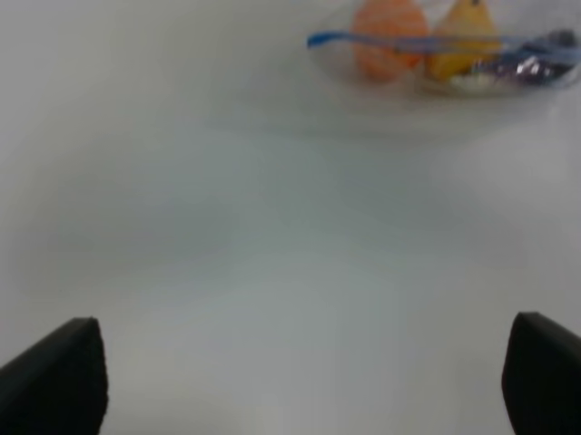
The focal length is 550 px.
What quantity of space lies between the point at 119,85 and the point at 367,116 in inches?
8.78

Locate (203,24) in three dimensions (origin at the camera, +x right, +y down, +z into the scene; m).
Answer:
(-0.086, -0.191, 0.559)

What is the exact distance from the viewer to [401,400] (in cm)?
33.1

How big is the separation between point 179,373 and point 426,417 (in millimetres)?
149

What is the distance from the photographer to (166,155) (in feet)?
1.468

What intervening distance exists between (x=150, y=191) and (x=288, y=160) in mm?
111

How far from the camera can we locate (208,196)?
422 mm

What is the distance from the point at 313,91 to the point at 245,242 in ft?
0.577

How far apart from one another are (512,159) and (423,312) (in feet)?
0.550

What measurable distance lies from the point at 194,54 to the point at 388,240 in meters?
0.269

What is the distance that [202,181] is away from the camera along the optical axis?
0.430 m

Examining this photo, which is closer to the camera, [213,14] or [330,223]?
[330,223]

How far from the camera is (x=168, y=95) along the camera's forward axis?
49.2 centimetres

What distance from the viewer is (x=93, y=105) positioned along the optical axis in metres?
0.482

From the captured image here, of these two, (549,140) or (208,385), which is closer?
(208,385)

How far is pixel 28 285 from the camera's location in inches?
14.62

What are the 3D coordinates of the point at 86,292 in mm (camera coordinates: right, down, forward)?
(-135, 52, 369)

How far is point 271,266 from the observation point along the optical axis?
384 millimetres

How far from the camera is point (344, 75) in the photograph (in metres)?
0.515

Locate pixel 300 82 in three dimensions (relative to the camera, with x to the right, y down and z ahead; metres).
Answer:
(0.011, -0.122, 0.507)

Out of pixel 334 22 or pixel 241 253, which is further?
pixel 334 22
